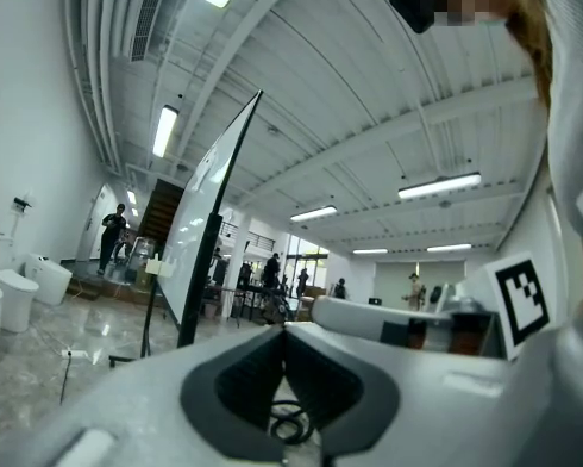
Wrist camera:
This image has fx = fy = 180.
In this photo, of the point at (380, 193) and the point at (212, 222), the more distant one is the point at (380, 193).
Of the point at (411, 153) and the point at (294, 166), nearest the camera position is the point at (411, 153).
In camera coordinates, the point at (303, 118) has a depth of 1.89 m.
